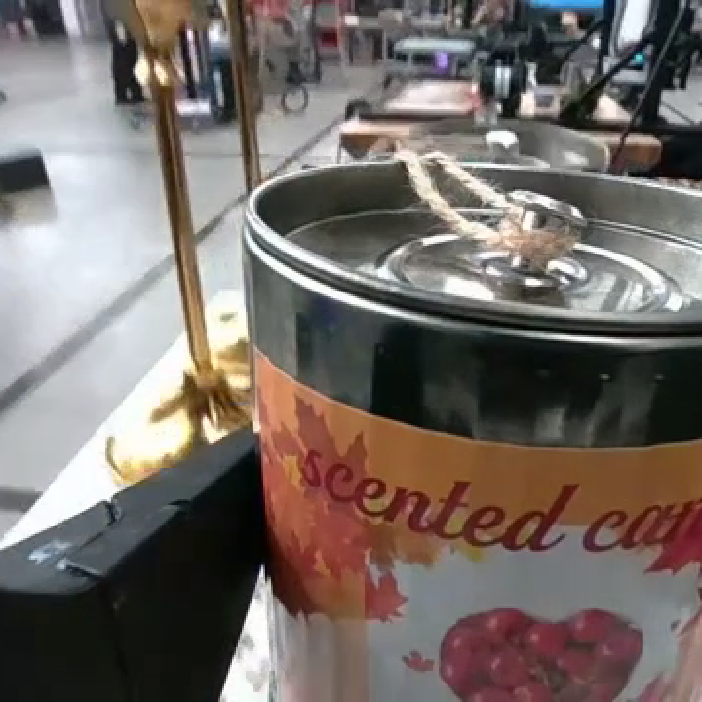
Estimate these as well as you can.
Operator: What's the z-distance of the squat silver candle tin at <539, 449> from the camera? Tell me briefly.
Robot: The distance between the lens and the squat silver candle tin at <539, 449> is 5.9 centimetres.
